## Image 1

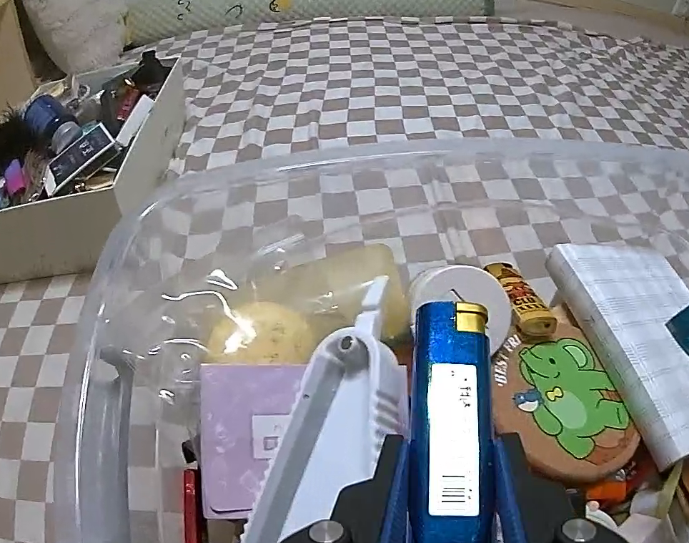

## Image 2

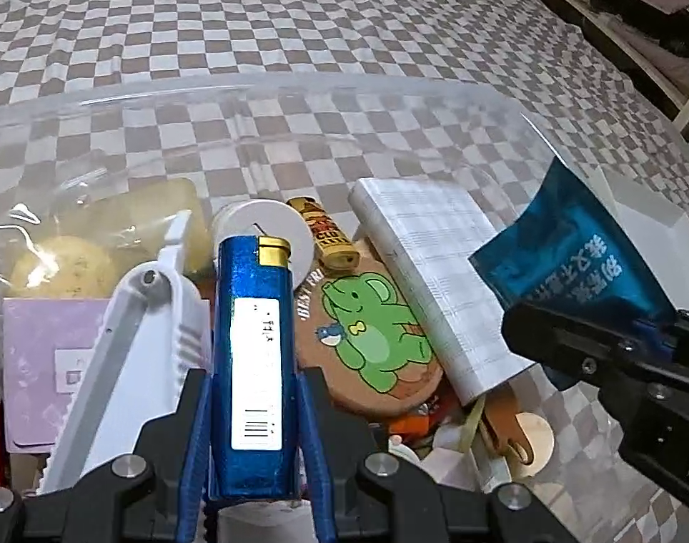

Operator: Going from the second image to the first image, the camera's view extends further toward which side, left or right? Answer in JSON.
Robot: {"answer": "left"}
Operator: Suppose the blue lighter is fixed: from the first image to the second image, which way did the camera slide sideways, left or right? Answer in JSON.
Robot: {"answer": "right"}
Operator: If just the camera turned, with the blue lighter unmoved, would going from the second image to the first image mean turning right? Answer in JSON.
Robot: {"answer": "no"}
